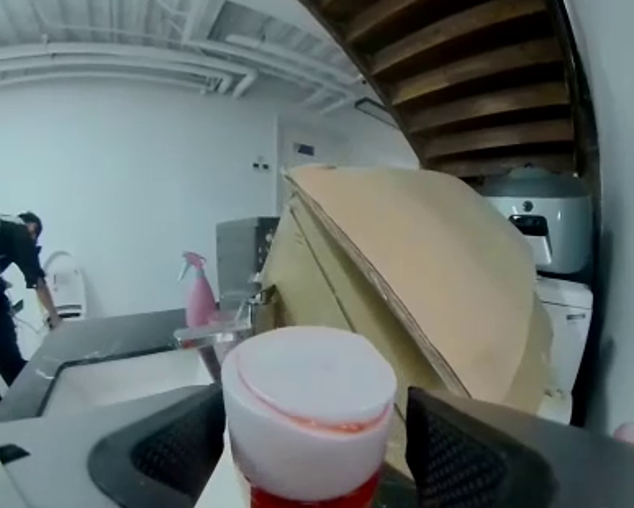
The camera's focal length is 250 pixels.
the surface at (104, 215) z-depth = 168 cm
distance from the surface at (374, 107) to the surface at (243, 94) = 158 cm
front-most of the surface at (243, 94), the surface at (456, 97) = The surface at (456, 97)
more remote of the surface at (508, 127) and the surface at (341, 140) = The surface at (341, 140)
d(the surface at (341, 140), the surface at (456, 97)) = 194 cm
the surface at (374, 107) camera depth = 281 cm
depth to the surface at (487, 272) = 25 cm
